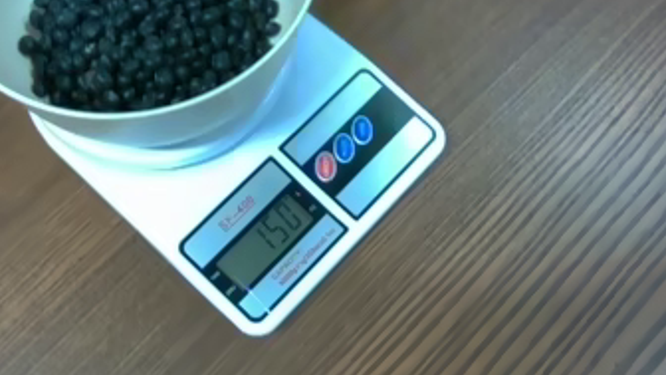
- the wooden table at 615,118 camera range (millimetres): 381
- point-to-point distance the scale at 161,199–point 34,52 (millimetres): 95
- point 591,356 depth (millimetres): 329
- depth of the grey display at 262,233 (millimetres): 320
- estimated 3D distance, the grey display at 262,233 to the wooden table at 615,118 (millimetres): 216
